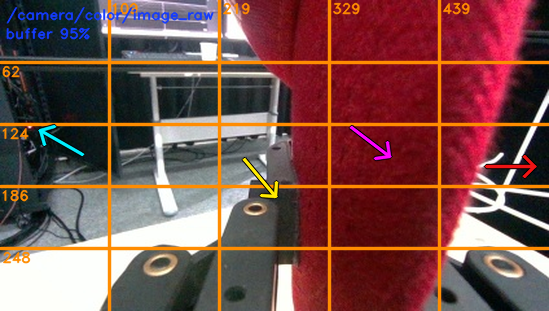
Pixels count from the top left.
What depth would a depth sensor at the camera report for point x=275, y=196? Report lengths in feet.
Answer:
0.3 feet.
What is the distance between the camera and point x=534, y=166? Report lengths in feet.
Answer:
3.8 feet.
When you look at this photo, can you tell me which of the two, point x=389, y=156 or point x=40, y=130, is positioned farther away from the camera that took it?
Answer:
Point x=40, y=130.
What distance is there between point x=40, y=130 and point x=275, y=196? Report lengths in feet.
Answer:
6.3 feet.
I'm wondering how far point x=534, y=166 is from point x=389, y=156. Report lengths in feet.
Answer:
5.0 feet.
